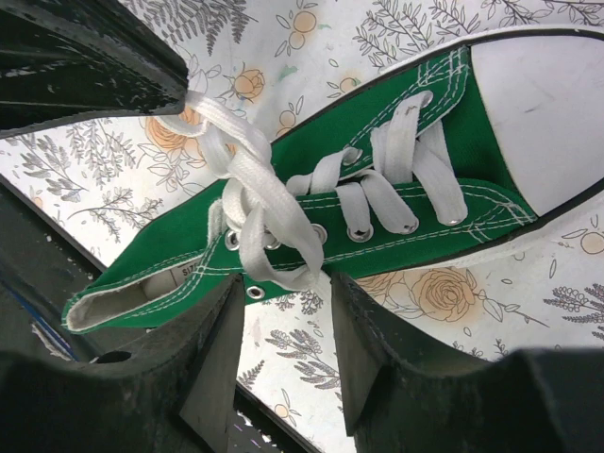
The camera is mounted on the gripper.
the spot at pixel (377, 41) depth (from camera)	20 cm
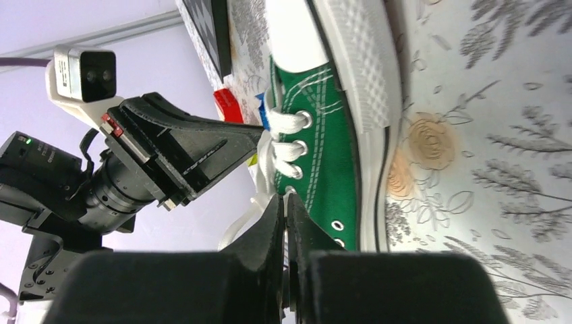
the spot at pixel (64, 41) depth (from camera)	78 cm
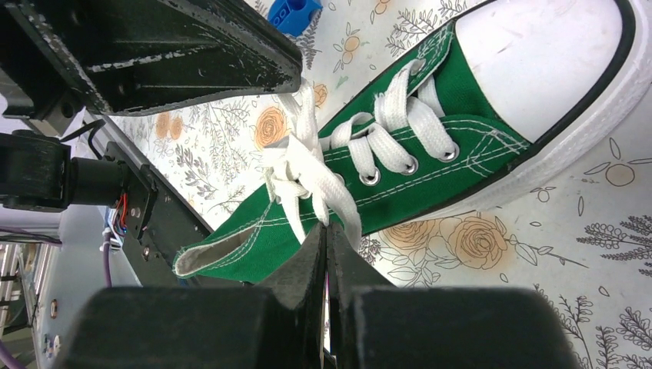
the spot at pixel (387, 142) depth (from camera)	14 cm
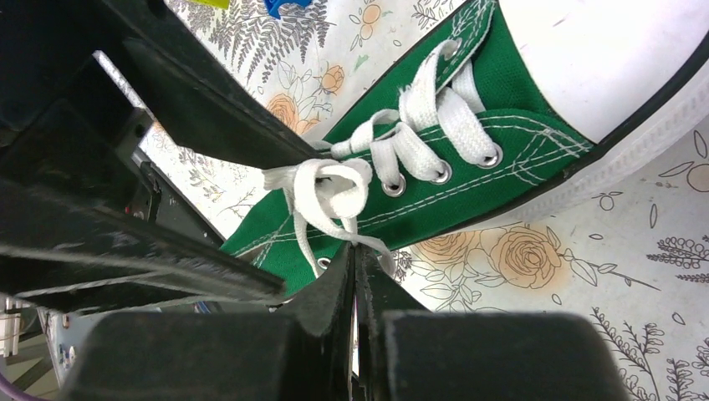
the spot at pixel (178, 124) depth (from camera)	15 cm
